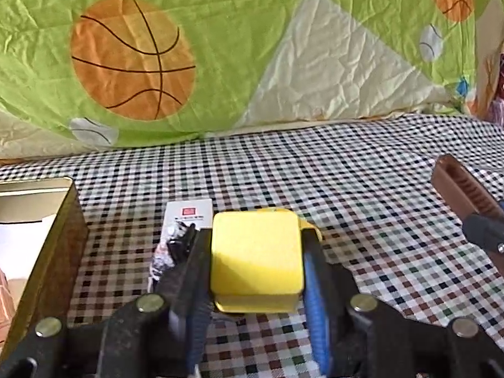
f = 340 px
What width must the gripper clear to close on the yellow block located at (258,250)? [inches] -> Roughly 1.1 in.
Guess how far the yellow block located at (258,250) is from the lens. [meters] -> Roughly 0.103 m.
